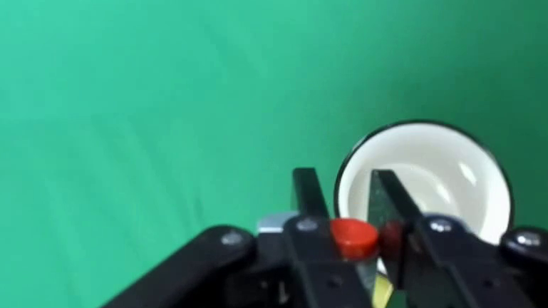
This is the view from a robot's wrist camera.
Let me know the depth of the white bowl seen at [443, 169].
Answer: Approximately 307 millimeters
